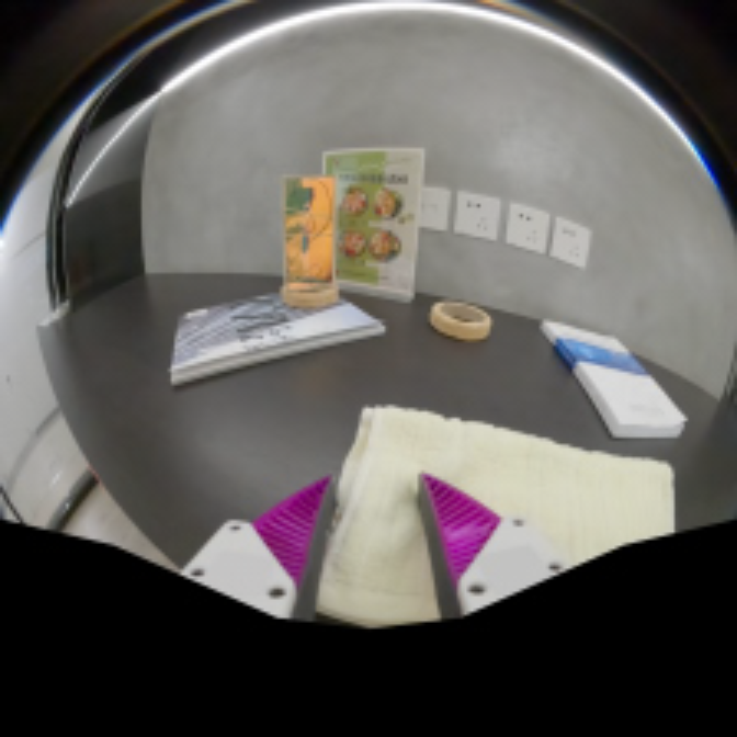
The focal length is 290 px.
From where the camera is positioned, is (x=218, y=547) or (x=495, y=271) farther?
(x=495, y=271)

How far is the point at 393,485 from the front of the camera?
0.18m

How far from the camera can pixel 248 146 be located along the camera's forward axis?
0.53 m

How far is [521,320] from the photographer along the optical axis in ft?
1.70

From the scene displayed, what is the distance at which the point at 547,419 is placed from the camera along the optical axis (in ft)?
0.90

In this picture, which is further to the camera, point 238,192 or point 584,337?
point 238,192

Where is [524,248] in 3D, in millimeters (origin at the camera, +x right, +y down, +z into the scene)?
(308, -236, 474)

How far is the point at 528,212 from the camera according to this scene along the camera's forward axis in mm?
435

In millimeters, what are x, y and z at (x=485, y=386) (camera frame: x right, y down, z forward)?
(138, 22, 323)

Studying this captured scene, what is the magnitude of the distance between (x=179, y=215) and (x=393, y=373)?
0.91 m

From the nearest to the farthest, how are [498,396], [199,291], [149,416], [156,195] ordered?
[149,416] → [498,396] → [199,291] → [156,195]

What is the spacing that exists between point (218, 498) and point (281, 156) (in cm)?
70.7

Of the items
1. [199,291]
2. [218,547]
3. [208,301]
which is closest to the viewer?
[218,547]

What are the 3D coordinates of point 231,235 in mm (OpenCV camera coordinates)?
(-381, -369, 674)

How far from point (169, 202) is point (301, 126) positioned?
1.875 ft

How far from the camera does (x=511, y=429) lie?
0.26 metres

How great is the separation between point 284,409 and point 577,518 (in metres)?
0.28

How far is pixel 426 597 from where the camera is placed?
112mm

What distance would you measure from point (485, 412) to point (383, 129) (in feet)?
1.87

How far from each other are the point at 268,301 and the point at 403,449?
40.3 centimetres

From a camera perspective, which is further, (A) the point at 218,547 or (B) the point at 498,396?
(B) the point at 498,396

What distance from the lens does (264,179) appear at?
0.57m

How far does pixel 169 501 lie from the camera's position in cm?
16.3
